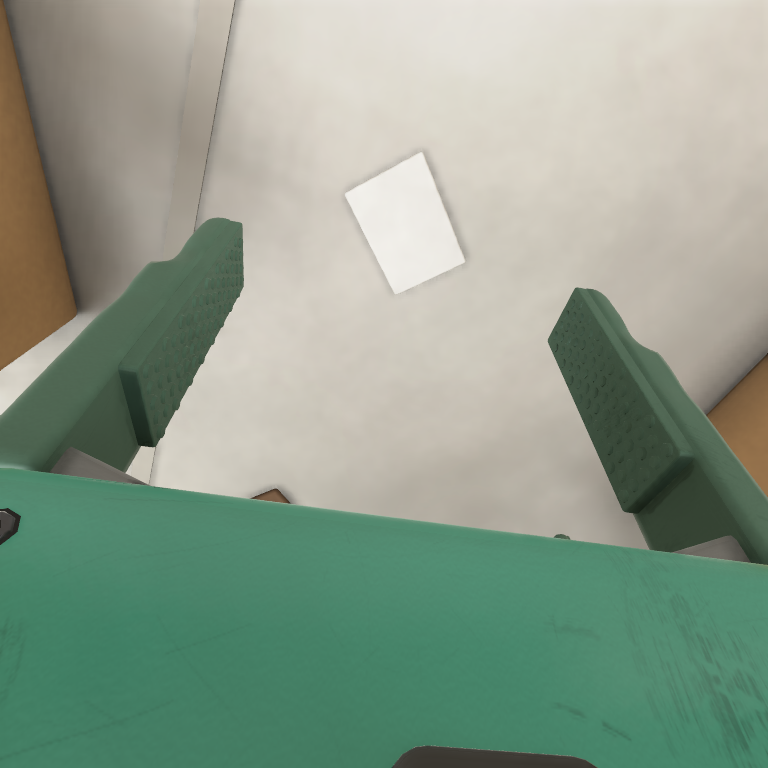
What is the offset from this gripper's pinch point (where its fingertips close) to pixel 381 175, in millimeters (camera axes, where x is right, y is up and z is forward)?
(-9, 87, 107)

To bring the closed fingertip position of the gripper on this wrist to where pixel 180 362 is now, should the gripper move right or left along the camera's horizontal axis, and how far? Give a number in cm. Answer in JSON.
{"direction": "left", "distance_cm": 5.3}

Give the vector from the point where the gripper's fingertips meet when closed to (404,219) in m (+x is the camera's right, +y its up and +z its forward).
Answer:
(0.004, 0.067, 0.120)

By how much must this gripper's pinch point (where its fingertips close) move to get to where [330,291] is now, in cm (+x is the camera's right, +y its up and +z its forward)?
(-4.3, 2.9, 14.7)

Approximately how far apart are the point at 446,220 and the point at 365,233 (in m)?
0.049

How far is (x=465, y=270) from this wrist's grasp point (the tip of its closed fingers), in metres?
0.153

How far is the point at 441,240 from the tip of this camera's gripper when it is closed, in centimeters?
14.2

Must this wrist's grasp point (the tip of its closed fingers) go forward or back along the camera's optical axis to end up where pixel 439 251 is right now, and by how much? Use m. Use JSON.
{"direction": "forward", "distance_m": 0.131}

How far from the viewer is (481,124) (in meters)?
0.239

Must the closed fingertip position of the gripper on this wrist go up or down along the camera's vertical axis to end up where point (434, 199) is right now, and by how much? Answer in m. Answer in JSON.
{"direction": "up", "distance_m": 0.076}

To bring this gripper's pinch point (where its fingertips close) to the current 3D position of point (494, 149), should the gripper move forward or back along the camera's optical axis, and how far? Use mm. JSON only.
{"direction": "forward", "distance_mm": 103}

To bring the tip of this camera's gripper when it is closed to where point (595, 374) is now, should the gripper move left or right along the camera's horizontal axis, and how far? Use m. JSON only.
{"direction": "right", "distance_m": 0.051}

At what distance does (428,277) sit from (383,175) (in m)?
0.066

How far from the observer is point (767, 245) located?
277mm

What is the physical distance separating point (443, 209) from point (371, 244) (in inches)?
1.87

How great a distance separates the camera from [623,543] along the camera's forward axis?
0.434 m

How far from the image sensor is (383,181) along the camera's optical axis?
0.824 feet

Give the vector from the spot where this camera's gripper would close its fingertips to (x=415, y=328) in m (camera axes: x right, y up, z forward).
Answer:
(0.014, 0.007, 0.162)

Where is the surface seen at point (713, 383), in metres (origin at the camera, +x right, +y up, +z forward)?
(0.250, 0.000, 0.333)

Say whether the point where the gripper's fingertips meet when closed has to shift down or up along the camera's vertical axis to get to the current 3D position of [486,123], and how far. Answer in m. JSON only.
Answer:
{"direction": "up", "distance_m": 0.110}
